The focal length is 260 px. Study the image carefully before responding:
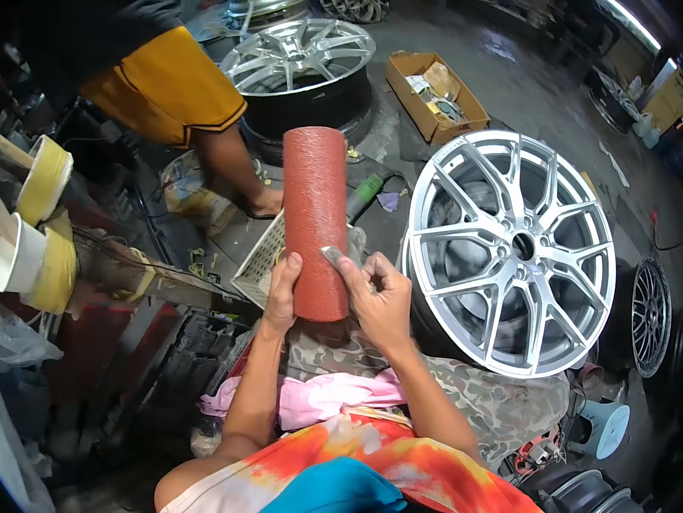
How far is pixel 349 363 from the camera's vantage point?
0.433m

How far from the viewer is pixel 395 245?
34.56 inches

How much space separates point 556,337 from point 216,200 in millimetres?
1082

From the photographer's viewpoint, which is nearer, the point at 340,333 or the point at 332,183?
the point at 332,183

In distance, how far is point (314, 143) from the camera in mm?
303

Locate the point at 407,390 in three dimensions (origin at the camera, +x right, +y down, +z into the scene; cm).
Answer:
(9.1, 18.2, 31.7)

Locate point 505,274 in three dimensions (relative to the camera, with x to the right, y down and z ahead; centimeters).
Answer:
(34.5, 3.5, 47.4)

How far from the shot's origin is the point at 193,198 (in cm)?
75.6

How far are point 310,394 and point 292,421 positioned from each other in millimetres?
82

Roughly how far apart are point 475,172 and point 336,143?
1.948 feet

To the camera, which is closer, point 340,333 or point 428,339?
point 340,333

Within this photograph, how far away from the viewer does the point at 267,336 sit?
0.364 meters

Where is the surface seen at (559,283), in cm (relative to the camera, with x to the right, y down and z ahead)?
(70.8, 7.9, 62.7)

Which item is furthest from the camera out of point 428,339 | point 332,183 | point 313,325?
point 428,339

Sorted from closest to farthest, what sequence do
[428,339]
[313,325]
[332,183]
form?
[332,183] < [313,325] < [428,339]

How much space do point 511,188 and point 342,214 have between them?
467mm

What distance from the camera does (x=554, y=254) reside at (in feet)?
1.583

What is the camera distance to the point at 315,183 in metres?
0.309

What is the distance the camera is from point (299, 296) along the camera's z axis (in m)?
0.340

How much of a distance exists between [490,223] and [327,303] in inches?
16.58

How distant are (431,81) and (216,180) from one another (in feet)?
3.293

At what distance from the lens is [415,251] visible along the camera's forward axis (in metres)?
0.492
